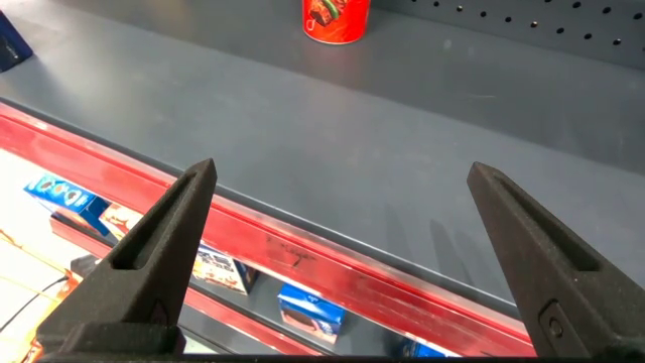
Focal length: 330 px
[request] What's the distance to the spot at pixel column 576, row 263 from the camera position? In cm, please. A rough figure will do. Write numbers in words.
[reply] Eight centimetres
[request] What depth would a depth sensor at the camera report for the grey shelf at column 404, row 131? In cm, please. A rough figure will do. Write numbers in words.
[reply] Twenty-seven centimetres
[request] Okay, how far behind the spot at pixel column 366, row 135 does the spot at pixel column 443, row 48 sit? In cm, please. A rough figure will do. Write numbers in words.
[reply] Seven centimetres
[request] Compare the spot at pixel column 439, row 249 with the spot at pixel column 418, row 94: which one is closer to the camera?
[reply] The spot at pixel column 439, row 249
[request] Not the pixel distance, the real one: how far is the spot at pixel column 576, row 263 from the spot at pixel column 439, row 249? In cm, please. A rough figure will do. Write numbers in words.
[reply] Fourteen centimetres
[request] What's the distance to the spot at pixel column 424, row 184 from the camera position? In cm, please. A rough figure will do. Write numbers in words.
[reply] Twenty-four centimetres
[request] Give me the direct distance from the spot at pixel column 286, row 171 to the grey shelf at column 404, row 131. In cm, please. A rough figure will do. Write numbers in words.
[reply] Ten centimetres
